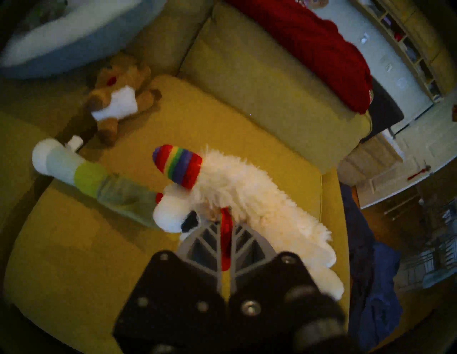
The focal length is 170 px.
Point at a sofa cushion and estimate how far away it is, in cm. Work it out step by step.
Pixel: (234, 60)
Endpoints: (256, 122), (298, 60)
Size in pixels = √((298 - 256)² + (122 - 60)²) = 75 px
Physical size ≈ 20.8 cm
Depth = focal length · physical size / size in pixels = 170 · 20.8 / 75 = 47.1 cm
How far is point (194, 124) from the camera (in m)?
0.40
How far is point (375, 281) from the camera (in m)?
1.33
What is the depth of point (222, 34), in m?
0.44
